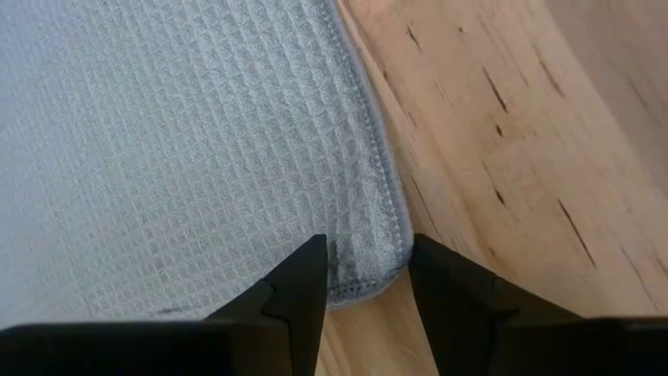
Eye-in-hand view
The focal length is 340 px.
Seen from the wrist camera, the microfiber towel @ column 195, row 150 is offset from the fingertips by 7.2 cm left.
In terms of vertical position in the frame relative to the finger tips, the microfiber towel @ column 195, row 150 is further up.
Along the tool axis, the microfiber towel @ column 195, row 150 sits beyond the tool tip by 4.2 cm.
